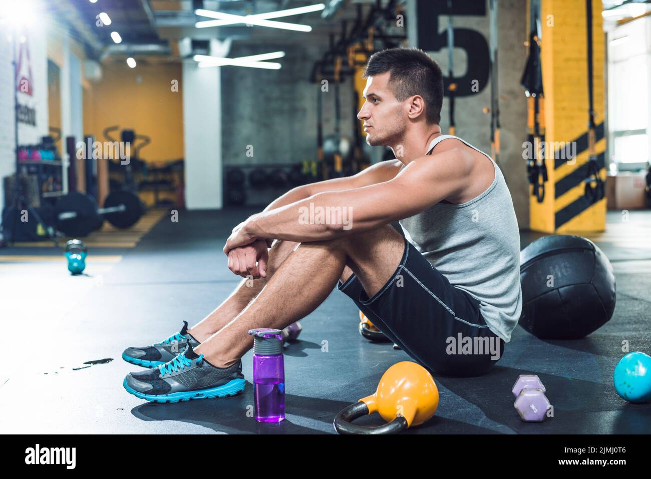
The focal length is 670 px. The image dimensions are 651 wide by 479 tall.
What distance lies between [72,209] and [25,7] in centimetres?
274

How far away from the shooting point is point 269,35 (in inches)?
505

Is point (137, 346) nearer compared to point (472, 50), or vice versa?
point (137, 346)

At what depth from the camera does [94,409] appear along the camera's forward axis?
183 cm

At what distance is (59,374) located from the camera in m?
2.23

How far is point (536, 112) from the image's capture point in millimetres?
4980

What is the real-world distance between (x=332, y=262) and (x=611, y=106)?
1313 cm

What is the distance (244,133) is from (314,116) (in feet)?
4.97

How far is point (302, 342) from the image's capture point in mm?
2711

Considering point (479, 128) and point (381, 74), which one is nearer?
point (381, 74)

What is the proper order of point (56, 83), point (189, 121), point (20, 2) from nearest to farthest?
point (20, 2)
point (56, 83)
point (189, 121)

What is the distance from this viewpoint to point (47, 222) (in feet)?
24.1

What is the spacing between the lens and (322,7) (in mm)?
8711

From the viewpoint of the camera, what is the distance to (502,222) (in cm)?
185

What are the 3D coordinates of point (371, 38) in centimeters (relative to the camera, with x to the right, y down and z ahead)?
(60, -259, 868)

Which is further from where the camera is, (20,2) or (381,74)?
(20,2)

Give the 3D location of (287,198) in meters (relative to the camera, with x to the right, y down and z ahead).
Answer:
(-0.13, -0.14, 2.26)

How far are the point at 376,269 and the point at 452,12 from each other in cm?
627

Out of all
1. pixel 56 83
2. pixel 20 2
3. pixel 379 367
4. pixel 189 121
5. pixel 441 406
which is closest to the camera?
pixel 441 406

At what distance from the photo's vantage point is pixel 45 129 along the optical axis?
9242 mm

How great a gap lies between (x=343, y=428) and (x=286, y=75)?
13.0m

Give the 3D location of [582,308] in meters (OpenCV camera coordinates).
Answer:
(0.96, 0.26, 2.52)

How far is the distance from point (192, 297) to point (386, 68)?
2238mm
